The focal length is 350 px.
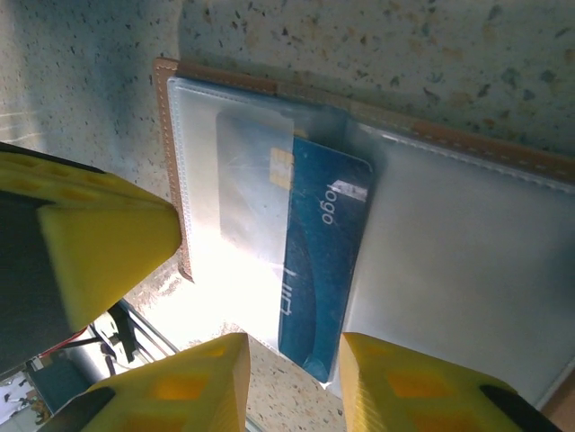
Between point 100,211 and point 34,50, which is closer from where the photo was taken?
point 100,211

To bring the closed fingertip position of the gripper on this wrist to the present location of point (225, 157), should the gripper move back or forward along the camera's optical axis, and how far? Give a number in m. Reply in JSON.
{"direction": "forward", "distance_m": 0.027}

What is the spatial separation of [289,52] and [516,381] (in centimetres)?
10.4

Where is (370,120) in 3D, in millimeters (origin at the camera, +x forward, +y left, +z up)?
(88, -20, 25)

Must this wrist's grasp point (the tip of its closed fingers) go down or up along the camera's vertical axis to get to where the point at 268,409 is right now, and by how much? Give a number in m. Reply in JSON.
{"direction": "down", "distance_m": 0.070}

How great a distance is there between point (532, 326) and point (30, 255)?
4.55 inches

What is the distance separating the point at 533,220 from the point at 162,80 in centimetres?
13.4

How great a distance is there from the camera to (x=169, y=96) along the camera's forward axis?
0.14m

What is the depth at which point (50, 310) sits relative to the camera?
3.47 inches

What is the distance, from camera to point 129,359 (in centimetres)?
34.3

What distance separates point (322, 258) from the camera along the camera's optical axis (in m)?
0.10

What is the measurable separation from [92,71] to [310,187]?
147mm

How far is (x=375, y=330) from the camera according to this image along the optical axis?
10.5 centimetres

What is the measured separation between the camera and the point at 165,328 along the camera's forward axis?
0.836 feet

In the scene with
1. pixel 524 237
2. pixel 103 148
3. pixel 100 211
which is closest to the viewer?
pixel 524 237

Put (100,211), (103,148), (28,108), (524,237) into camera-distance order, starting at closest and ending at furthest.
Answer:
(524,237)
(100,211)
(103,148)
(28,108)

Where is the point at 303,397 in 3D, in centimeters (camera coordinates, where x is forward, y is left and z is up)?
(16.4, -0.7, -8.3)

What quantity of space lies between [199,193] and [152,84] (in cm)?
5.1

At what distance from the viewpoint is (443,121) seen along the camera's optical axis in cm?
7.8

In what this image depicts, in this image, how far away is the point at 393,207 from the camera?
8.7cm

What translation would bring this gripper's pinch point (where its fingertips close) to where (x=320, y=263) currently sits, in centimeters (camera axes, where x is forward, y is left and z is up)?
(1.3, -0.8, 2.2)

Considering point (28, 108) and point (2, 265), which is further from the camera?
point (28, 108)

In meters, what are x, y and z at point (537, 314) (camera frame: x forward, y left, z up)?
(0.074, -0.053, -0.020)

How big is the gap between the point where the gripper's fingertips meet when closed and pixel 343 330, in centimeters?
2.6

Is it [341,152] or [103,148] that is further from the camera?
[103,148]

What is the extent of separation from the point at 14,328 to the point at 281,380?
11.7 centimetres

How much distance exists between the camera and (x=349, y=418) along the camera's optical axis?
8.0cm
